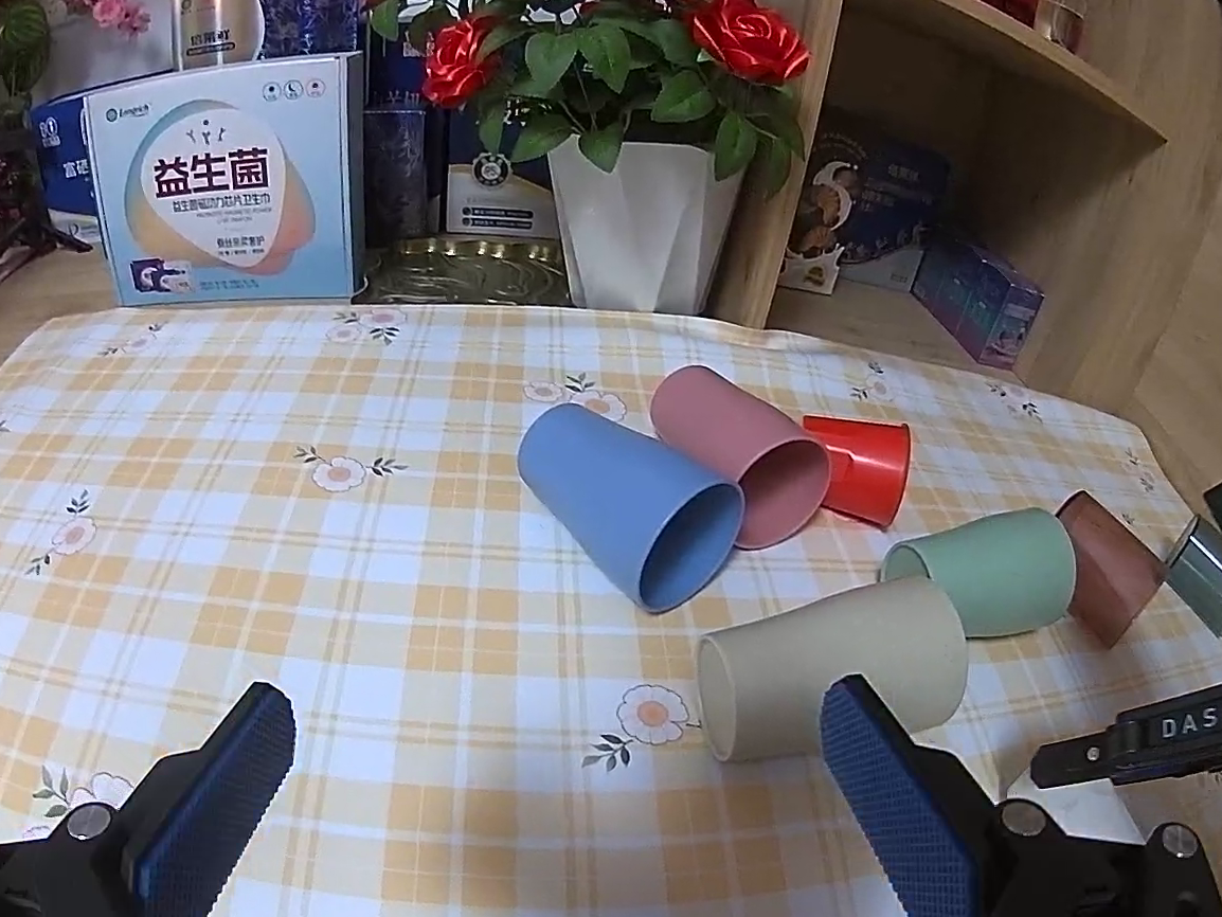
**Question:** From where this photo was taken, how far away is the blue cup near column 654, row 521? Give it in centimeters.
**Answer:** 27.1 centimeters

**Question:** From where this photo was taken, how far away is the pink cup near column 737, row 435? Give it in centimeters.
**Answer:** 32.8 centimeters

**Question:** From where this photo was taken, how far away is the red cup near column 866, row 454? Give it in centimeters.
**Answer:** 34.9 centimeters

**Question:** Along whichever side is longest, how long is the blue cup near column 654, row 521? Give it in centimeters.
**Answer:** 12.0 centimeters

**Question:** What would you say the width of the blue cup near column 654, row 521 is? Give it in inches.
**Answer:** 2.5 inches

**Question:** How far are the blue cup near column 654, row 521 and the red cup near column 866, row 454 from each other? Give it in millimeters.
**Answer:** 164 millimeters

